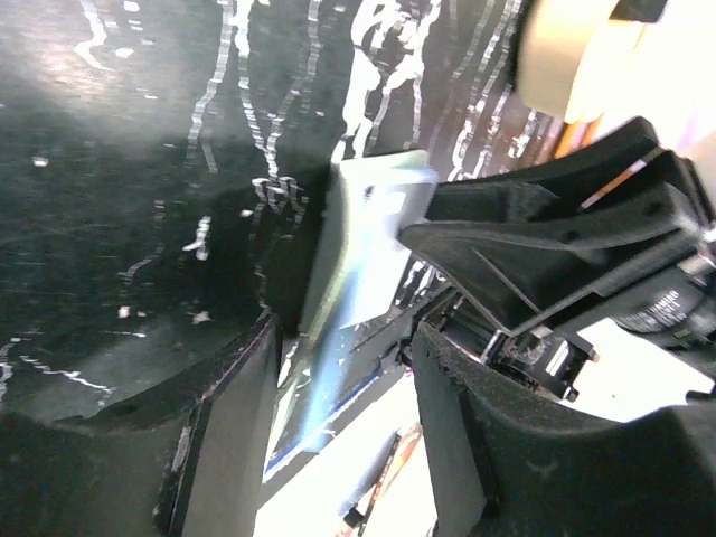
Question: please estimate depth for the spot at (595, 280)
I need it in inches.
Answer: The spot at (595, 280) sits about 7.5 in away.

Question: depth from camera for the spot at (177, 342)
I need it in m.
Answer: Around 0.158 m.

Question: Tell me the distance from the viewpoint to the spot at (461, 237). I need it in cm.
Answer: I'd say 21.5 cm.

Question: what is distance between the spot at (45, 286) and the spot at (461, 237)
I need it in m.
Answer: About 0.170 m, straight-line.

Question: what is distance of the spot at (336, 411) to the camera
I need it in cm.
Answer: 36.4 cm or so.

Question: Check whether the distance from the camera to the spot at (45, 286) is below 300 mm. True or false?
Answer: true

